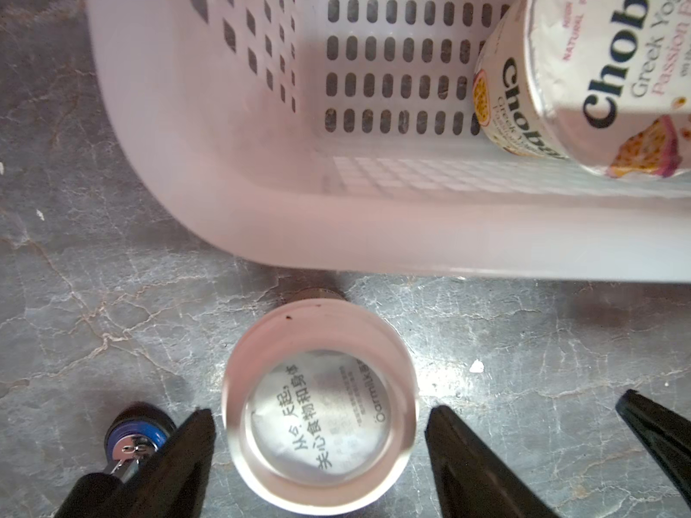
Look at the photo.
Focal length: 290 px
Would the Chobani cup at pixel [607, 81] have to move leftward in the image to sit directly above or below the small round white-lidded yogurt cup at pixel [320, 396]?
yes
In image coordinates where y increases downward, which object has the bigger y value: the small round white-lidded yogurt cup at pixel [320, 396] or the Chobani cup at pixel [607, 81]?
the small round white-lidded yogurt cup
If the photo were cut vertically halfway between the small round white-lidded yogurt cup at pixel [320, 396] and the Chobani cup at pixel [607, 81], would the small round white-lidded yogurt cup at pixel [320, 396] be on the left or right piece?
left
